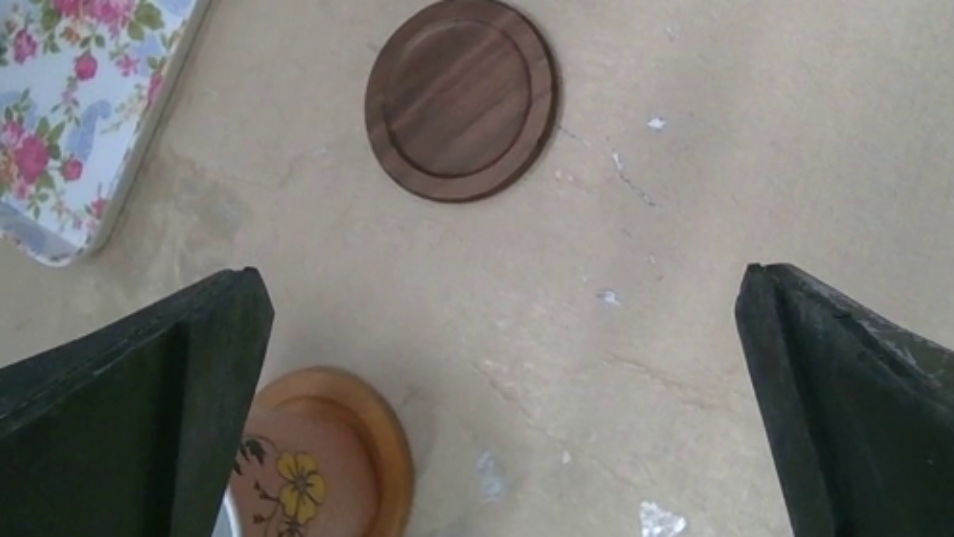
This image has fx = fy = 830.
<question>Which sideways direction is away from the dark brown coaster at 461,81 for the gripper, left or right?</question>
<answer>right</answer>
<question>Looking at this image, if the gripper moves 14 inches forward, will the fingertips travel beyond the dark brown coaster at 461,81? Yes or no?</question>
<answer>yes</answer>
